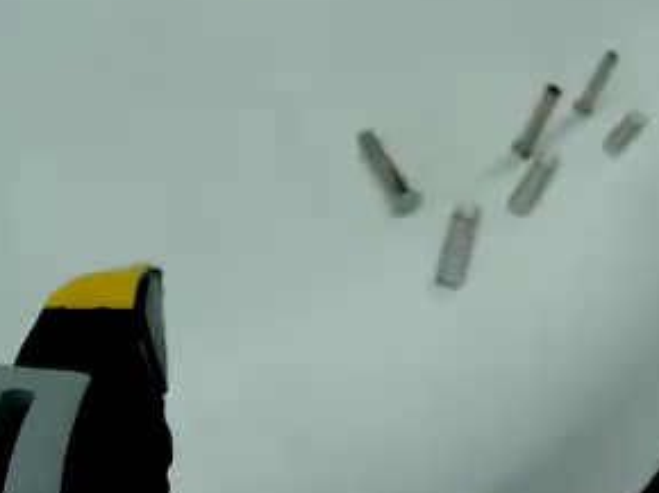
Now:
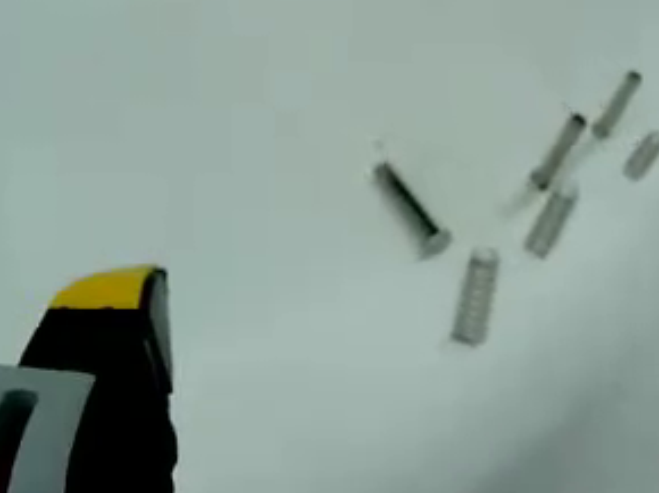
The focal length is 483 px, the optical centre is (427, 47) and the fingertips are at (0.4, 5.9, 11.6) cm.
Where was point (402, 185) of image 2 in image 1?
[382, 149]
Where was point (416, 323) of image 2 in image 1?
[403, 290]
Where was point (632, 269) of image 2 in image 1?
[611, 233]
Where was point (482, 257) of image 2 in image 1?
[465, 212]
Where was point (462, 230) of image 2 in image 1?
[446, 190]
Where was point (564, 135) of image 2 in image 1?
[542, 106]
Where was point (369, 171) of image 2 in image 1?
[354, 142]
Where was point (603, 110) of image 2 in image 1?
[584, 88]
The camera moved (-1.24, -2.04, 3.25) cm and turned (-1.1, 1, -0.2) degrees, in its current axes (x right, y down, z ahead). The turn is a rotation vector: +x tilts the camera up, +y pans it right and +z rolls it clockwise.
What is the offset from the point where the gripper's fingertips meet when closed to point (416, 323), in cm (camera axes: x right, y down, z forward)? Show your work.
Match in image 1: (403, 290)
Lens distortion: too large to triangulate
Estimated depth ≈ 20.6 cm
Right of the camera ≈ -0.5 cm
Down from the camera ≈ 13.3 cm
Offset = (right, down, depth) − fingertips = (-0.5, 13.3, 20.6) − (0.4, 5.9, 11.6) = (-0.9, 7.4, 9.0) cm
Between the fingers? no
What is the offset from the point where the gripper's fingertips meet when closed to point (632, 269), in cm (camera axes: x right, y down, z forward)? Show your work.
Match in image 1: (611, 233)
Lens distortion: too large to triangulate
Estimated depth ≈ 25.6 cm
Right of the camera ≈ 12.7 cm
Down from the camera ≈ 13.7 cm
Offset = (right, down, depth) − fingertips = (12.7, 13.7, 25.6) − (0.4, 5.9, 11.6) = (12.3, 7.8, 14.0) cm
Between the fingers? no
